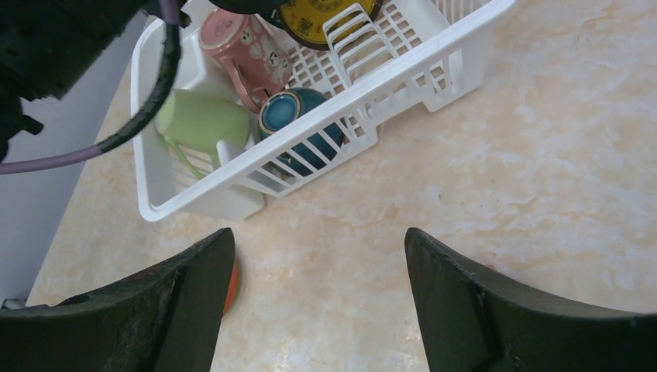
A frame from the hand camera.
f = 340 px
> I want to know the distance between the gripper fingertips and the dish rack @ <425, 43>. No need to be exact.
approximately 0.21 metres
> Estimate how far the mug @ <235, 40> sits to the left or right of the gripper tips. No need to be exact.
0.11 metres left
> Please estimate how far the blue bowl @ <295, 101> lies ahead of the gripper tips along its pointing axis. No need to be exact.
approximately 0.27 metres
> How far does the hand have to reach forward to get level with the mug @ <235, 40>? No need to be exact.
approximately 0.34 metres
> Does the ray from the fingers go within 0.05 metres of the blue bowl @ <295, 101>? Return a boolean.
false
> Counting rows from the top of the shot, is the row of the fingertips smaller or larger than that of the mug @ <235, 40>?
larger
